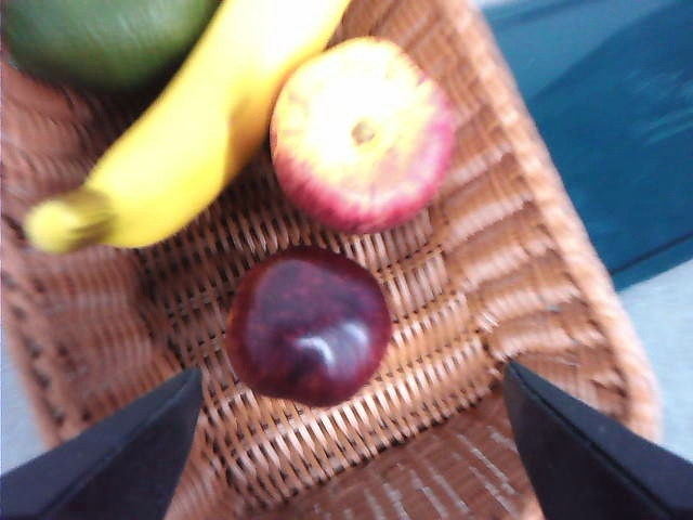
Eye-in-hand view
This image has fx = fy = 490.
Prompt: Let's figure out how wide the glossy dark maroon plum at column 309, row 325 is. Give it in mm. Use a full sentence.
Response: A grasp on the glossy dark maroon plum at column 309, row 325 requires a jaw opening of about 57 millimeters.

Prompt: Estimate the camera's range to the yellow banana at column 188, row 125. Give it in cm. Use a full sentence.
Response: The estimated depth of the yellow banana at column 188, row 125 from the camera is 18.1 centimeters.

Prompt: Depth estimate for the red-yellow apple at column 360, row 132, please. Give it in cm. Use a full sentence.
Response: In camera coordinates, the red-yellow apple at column 360, row 132 has a depth of 17.0 centimeters.

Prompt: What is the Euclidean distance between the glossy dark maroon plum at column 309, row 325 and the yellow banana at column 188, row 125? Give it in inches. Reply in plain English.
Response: Straight-line distance, the glossy dark maroon plum at column 309, row 325 to the yellow banana at column 188, row 125: 3.4 inches.

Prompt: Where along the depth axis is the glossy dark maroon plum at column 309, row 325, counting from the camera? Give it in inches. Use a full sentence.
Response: Along the camera's viewing axis, the glossy dark maroon plum at column 309, row 325 is 6.3 inches out.

